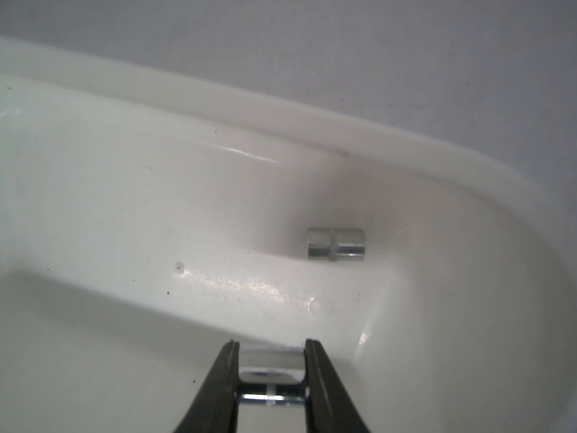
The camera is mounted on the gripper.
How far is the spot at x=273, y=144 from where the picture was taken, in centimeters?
Close to 10.4cm.
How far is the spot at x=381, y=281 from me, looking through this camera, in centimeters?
Roughly 12.0cm.
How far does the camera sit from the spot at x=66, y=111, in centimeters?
Depth: 10.8cm.
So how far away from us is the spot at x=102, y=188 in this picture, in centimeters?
Close to 11.7cm.
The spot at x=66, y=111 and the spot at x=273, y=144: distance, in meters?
It comes to 0.100m.
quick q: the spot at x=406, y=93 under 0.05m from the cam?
no
